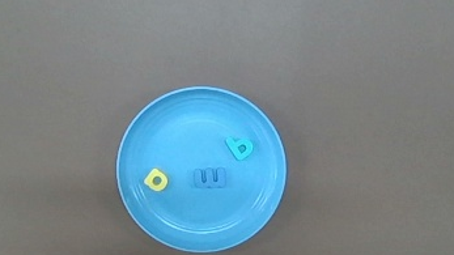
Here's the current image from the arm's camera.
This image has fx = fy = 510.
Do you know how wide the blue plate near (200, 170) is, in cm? Around 19.8 cm across.
